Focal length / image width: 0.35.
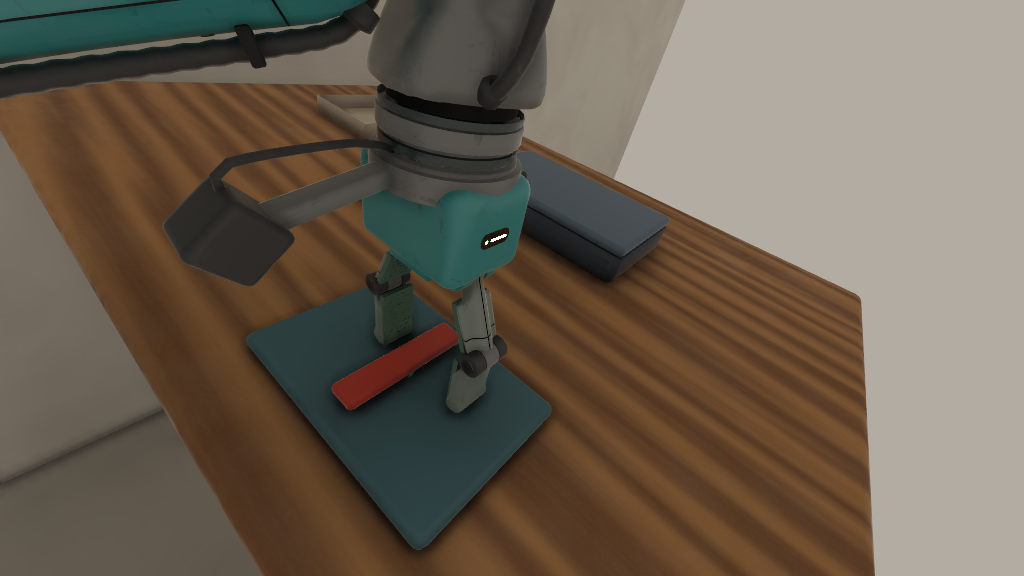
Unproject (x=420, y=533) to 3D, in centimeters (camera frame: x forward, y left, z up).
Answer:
(18.5, 4.4, -11.9)

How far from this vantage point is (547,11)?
4.43 inches

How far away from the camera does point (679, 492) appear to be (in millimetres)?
245

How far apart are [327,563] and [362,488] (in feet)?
0.12

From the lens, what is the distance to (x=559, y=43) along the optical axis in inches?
54.36

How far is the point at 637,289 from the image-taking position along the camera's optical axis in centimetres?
42.8

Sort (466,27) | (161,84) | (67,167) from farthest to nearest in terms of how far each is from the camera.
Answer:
(161,84) > (67,167) > (466,27)

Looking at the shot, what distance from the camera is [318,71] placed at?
823 mm

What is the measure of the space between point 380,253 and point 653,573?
0.33 metres

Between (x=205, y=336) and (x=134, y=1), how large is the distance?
0.23 meters

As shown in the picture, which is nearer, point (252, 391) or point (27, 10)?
point (27, 10)

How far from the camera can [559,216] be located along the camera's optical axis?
42.7 centimetres

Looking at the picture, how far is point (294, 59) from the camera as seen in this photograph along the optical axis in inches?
30.59

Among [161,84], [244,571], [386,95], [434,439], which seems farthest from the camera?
[244,571]

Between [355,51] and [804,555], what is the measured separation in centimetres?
107.7

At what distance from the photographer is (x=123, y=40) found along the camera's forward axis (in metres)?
0.10

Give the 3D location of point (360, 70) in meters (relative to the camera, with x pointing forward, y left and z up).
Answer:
(0.890, 0.354, 0.508)

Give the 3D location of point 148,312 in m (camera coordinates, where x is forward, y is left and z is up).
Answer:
(0.262, 0.250, -0.017)

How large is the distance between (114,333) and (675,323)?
107.3 centimetres

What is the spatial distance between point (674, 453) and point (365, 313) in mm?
247

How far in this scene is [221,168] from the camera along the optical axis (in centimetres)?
11.4

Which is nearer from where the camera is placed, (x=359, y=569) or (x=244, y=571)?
(x=359, y=569)

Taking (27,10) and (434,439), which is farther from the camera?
(434,439)
